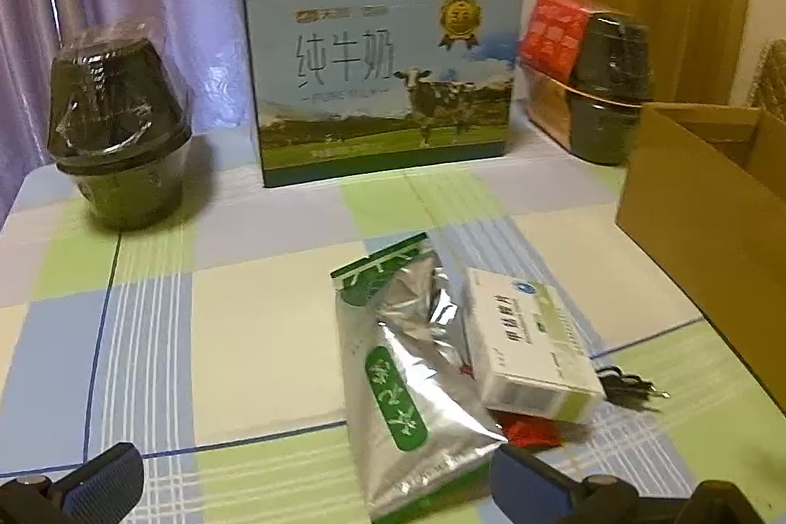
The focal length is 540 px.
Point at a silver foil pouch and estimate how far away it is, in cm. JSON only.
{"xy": [421, 433], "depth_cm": 27.7}
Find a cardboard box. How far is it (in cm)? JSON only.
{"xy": [373, 68], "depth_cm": 46.3}
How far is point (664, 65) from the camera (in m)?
0.72
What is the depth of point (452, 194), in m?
0.51
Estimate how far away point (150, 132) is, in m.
0.41
